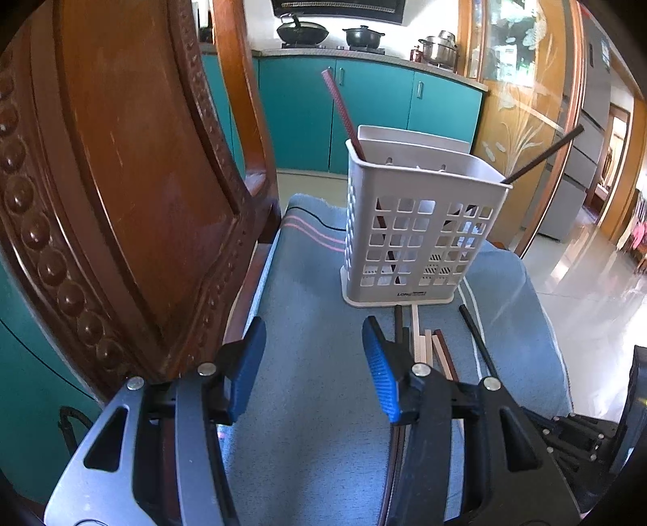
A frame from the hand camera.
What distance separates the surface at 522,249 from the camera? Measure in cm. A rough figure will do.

73 centimeters

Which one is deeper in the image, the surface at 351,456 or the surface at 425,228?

the surface at 425,228

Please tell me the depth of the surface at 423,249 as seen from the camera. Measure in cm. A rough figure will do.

20 centimeters

